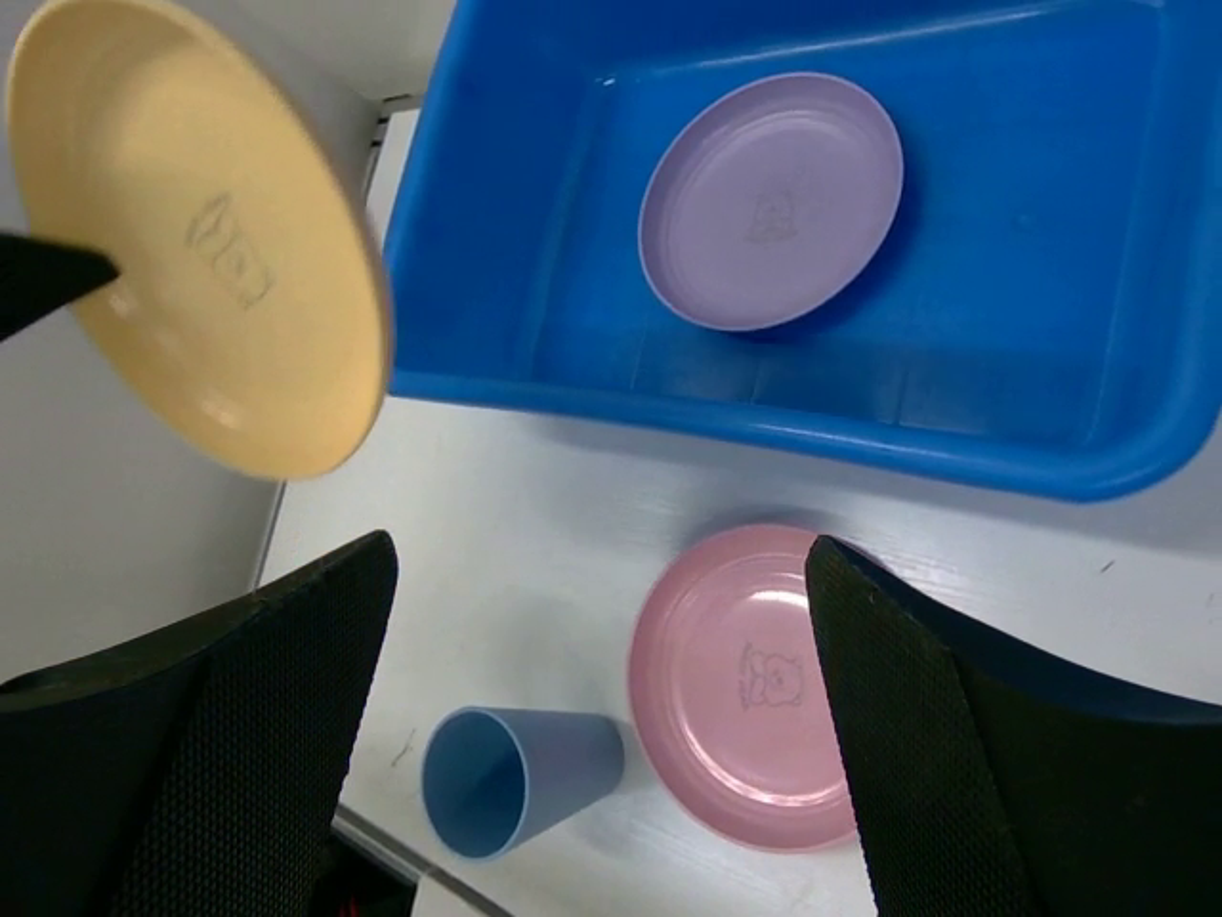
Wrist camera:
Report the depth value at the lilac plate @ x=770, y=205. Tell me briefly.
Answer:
The depth is 0.551 m.
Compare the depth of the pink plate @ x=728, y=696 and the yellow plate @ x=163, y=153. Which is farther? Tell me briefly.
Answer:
Probably the pink plate.
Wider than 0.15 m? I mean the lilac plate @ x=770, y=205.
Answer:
yes
